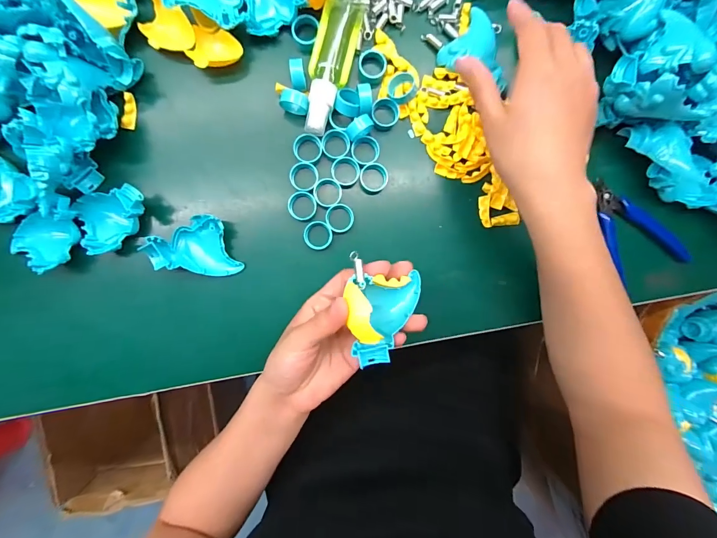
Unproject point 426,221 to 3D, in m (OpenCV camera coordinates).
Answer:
(0.067, -0.046, 0.335)

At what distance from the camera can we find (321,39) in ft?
0.97

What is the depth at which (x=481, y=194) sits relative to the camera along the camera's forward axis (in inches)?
12.91

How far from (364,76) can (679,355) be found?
18.84 inches

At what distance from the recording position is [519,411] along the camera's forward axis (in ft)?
2.08

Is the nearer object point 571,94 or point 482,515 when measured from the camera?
point 571,94

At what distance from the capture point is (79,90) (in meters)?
0.27

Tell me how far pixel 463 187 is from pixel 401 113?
0.298ft

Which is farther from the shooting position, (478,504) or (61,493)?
(61,493)

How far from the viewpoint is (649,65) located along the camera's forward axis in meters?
0.28

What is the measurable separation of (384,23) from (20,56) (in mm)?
285

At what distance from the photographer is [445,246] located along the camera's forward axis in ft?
1.11

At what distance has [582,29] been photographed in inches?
11.62

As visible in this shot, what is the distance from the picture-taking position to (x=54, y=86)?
0.838 feet

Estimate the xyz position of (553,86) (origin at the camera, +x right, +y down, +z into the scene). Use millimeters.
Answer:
(127, -119, 223)

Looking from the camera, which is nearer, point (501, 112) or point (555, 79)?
point (555, 79)

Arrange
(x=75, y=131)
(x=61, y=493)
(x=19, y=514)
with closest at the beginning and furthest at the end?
(x=75, y=131) < (x=61, y=493) < (x=19, y=514)

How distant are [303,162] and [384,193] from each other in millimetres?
81

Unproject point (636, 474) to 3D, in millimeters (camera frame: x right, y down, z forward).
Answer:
(202, 149, 249)

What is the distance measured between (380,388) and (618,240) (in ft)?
0.94

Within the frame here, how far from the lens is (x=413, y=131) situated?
323 millimetres

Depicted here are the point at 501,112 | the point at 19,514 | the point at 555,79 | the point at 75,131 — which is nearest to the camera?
the point at 555,79

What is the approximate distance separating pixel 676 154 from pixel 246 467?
1.567 feet
